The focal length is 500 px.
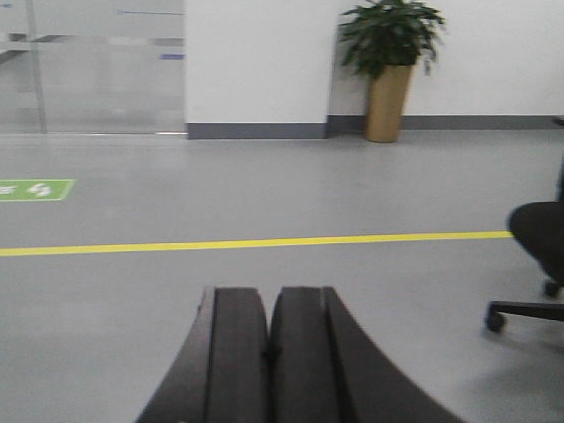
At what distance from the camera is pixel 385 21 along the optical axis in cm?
322.9

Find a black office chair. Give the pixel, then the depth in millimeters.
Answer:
(557, 266), 1183 millimeters

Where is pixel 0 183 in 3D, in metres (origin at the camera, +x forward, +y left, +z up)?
(2.566, 1.454, 0.147)

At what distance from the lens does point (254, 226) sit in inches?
87.52

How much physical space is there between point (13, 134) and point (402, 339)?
2.934 metres

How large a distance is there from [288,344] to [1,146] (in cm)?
352.2

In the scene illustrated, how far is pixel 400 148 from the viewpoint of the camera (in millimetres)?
3335

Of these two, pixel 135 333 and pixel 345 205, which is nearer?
pixel 135 333

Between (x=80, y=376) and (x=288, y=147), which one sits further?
(x=288, y=147)

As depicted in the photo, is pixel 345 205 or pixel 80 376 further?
pixel 345 205

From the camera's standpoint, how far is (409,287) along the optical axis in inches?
72.25

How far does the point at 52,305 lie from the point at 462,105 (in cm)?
336.3

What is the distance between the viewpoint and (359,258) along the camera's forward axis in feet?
6.598

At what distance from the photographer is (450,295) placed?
1808mm

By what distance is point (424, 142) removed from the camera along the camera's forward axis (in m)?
3.485

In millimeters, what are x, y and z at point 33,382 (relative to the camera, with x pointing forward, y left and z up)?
(1329, 650, -447)

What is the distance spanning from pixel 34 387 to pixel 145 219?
3.361ft

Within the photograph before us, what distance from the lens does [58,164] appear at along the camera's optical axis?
112.82 inches
